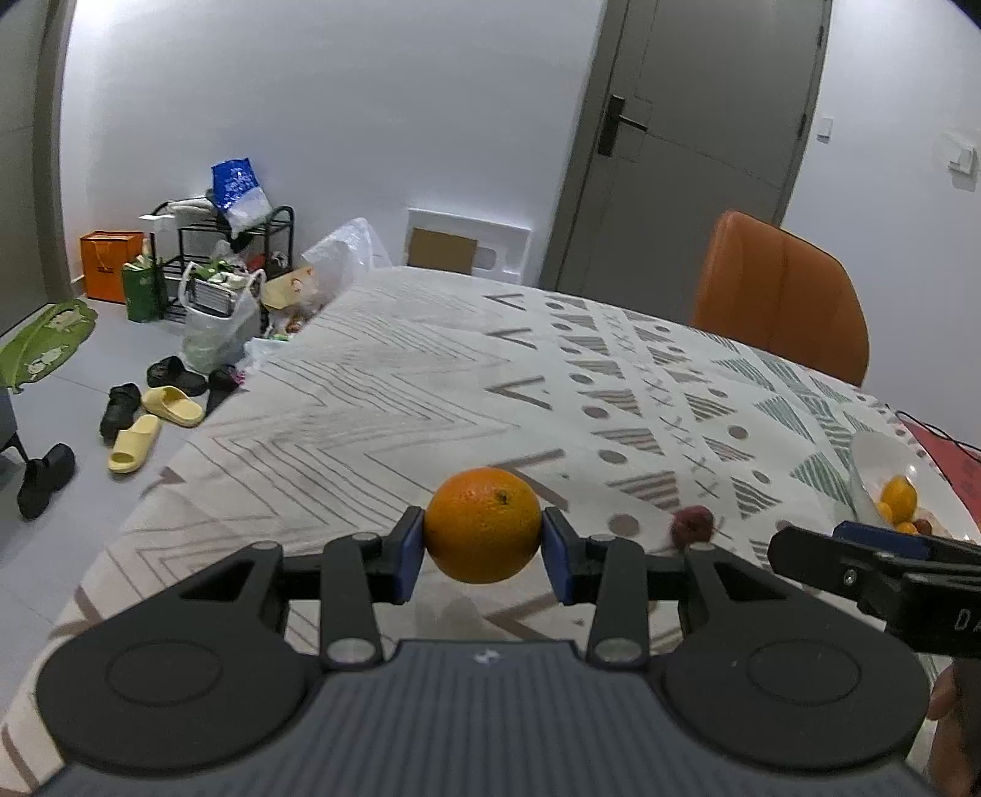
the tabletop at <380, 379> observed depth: 29cm
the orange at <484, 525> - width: 4cm
